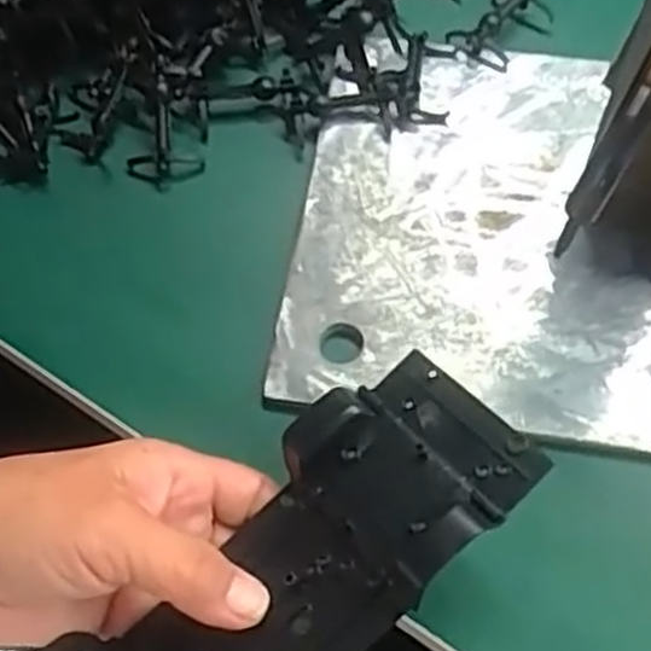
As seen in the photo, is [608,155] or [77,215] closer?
[608,155]

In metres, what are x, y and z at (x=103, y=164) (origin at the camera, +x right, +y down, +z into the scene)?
(-0.104, -0.075, 0.436)

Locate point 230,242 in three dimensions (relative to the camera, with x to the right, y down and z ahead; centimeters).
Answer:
(-4.2, -3.7, 40.9)

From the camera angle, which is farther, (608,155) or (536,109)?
(536,109)

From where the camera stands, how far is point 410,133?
42.7cm

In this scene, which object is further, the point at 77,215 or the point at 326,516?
the point at 77,215

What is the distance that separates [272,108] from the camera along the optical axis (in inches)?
17.36

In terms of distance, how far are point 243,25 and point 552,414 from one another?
236 millimetres

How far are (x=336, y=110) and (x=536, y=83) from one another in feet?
0.317

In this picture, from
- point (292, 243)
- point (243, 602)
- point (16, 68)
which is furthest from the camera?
point (16, 68)

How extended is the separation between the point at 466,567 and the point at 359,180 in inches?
7.08

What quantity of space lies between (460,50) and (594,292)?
0.145m

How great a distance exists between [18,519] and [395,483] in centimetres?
12.1

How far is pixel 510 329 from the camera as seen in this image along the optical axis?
1.237ft

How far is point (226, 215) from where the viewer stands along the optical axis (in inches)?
16.45

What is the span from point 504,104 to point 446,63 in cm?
3.7

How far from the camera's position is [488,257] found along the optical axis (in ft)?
1.296

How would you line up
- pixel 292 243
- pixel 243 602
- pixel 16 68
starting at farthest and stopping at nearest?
1. pixel 16 68
2. pixel 292 243
3. pixel 243 602

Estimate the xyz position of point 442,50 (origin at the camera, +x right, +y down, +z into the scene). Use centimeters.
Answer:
(5.7, -13.3, 45.2)

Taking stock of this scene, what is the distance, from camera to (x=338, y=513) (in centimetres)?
30.9

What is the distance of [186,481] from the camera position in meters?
0.311

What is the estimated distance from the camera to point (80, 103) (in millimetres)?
449

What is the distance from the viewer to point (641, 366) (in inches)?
14.47
